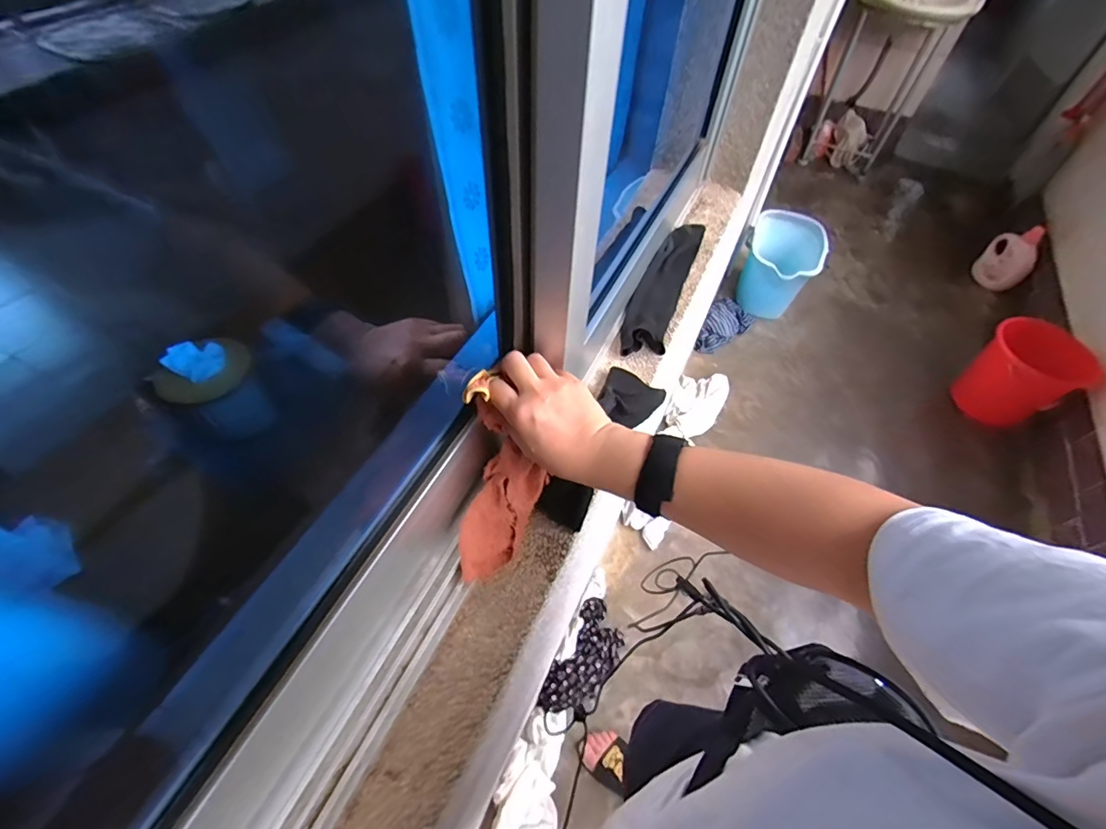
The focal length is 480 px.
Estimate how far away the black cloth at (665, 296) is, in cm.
68.8
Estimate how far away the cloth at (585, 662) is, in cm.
121.3
